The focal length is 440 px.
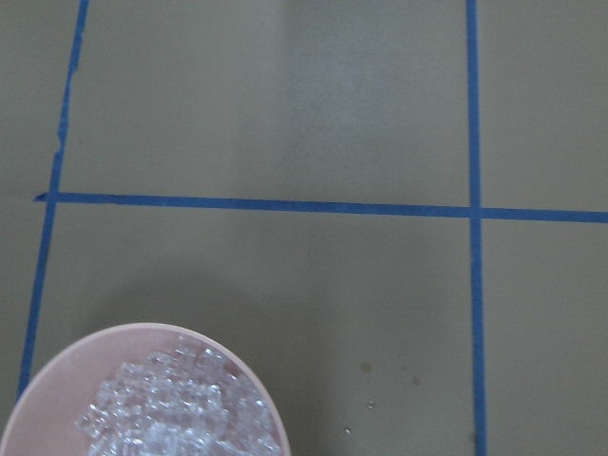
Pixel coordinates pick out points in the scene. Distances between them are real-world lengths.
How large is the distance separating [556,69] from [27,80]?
0.53m

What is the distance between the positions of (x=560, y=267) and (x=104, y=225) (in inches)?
16.61

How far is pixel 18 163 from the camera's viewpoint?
0.44m

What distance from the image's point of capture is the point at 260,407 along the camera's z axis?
340 mm

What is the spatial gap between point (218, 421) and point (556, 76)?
0.44m

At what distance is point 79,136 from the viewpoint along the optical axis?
1.447 ft

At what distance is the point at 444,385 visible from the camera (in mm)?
378

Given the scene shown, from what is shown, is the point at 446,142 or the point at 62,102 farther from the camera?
the point at 62,102

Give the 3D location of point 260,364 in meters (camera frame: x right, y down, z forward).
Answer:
(-0.039, 0.122, 0.390)

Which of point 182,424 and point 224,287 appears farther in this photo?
point 224,287

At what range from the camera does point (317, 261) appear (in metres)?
0.40

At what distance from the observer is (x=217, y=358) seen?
1.156 feet

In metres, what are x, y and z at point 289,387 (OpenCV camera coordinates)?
(-0.014, 0.141, 0.385)

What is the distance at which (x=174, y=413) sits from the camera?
1.139 ft

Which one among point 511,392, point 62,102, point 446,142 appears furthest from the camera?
point 62,102

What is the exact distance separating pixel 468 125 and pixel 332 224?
0.16m

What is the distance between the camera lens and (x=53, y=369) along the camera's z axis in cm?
31.0

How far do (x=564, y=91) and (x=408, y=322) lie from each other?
267mm

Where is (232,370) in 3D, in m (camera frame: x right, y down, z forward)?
(-0.058, 0.115, 0.351)

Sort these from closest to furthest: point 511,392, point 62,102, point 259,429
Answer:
point 259,429 → point 511,392 → point 62,102

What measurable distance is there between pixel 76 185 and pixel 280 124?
21.0 cm

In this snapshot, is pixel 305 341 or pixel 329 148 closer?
pixel 305 341

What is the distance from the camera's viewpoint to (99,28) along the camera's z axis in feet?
1.52
